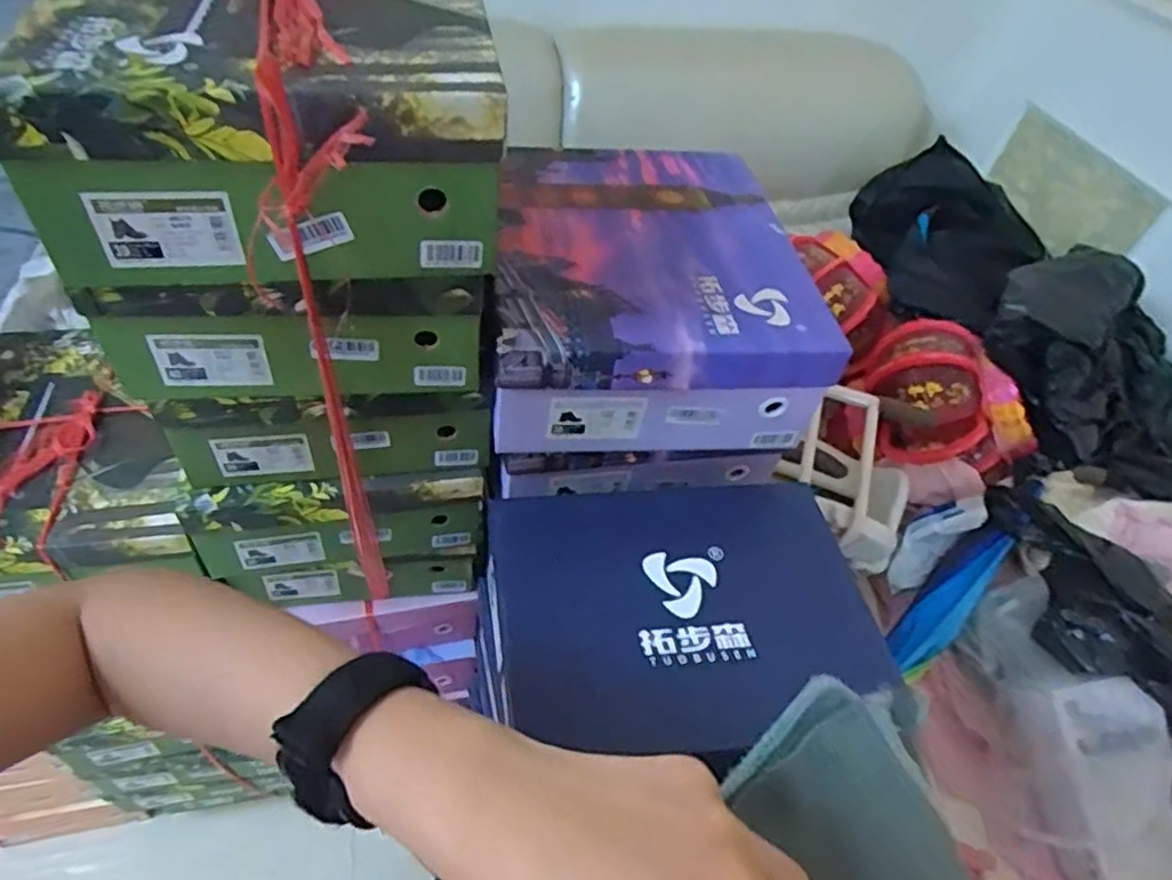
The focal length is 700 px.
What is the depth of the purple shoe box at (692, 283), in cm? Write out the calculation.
Endpoints: (493, 347), (849, 347)
True size ≈ 33.9 cm
Size in the image = 849 − 493 = 356 px
Distance from the camera = focal length × true size / size in the image = 700 × 33.9 / 356 = 66.7 cm
